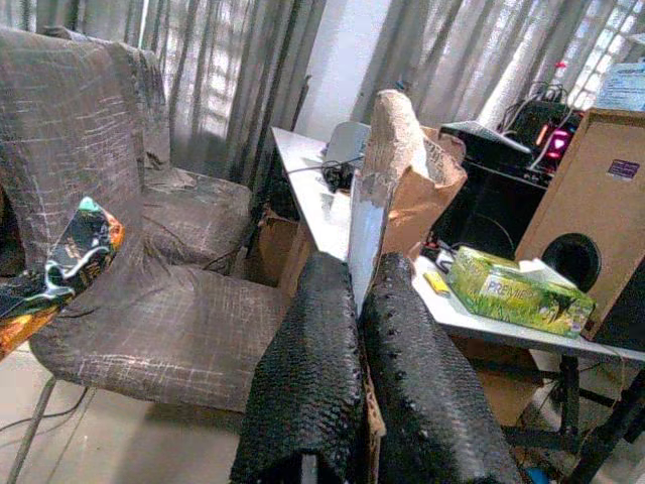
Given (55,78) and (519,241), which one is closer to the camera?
(55,78)

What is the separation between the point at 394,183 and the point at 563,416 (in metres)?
0.955

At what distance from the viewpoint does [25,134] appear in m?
0.590

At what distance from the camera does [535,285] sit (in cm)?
63.5

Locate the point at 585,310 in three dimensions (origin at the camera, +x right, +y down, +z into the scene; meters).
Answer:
(0.426, 0.118, 0.655)

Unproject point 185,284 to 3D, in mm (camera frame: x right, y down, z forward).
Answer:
(-348, 119, 1014)

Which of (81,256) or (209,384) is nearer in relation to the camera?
(81,256)

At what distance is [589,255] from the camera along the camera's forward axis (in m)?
0.721

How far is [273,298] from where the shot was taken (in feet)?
3.549

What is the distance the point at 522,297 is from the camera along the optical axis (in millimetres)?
640

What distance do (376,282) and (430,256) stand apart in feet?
2.583

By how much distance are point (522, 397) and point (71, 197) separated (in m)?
1.022

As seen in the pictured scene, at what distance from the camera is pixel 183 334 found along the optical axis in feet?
2.774

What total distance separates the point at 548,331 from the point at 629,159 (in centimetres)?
33.4

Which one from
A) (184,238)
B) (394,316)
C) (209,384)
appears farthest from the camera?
(184,238)

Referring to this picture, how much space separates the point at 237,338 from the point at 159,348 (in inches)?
6.45

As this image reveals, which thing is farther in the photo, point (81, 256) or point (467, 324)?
point (467, 324)

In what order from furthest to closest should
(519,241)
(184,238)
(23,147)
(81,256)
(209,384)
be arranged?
1. (184,238)
2. (519,241)
3. (209,384)
4. (23,147)
5. (81,256)

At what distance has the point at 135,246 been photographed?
3.260 feet

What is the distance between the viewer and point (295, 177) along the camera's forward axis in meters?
1.137

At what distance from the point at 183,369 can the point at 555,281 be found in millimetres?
673

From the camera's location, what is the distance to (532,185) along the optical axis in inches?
35.67

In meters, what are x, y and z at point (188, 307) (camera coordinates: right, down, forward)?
(-0.315, 0.162, 0.939)
